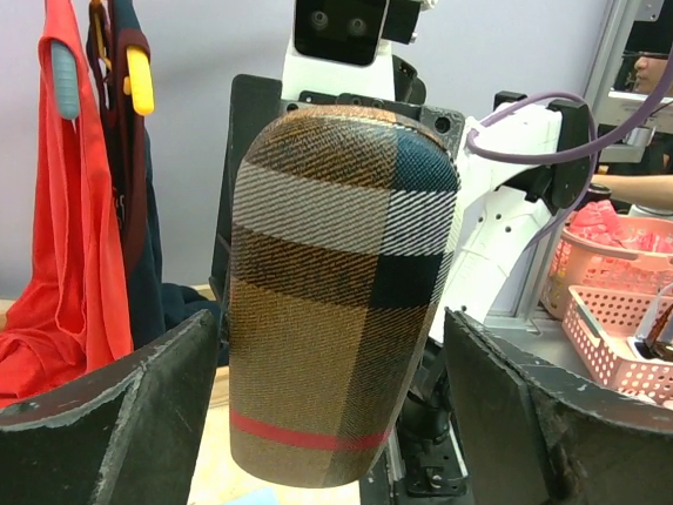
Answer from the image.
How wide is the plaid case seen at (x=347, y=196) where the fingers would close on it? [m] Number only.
0.057
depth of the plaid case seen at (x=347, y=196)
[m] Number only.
0.109
